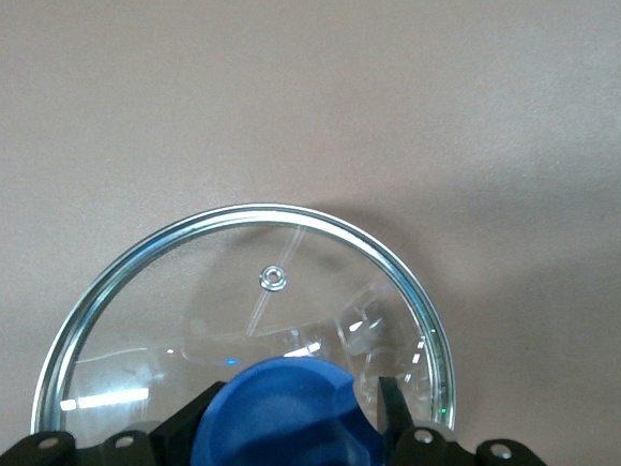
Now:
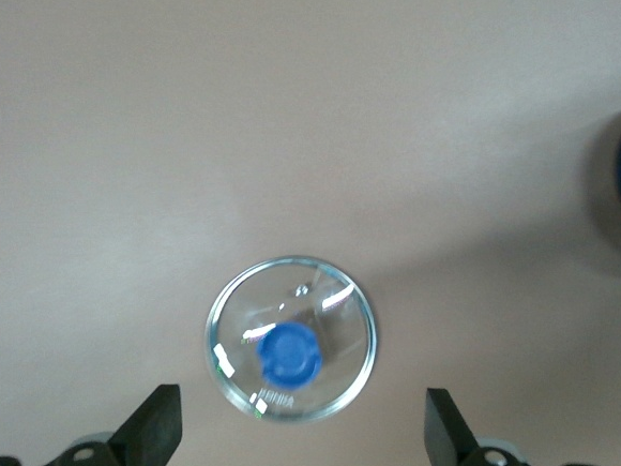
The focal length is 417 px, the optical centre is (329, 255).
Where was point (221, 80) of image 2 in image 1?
out of view
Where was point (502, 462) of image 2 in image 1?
on the gripper
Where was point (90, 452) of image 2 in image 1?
on the gripper
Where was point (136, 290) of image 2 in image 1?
[39, 228]
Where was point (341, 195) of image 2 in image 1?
[412, 81]
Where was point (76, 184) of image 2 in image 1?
out of view
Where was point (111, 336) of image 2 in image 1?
out of view
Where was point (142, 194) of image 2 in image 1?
[58, 56]
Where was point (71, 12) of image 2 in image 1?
out of view
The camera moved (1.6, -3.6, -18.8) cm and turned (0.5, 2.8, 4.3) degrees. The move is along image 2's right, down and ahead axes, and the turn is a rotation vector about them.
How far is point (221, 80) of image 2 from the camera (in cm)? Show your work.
In image 1: out of view, so can't triangulate
Estimated depth: about 40.6 cm
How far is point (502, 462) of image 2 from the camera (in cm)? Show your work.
In image 1: it moves with the camera, so can't triangulate
Estimated depth: about 10.2 cm
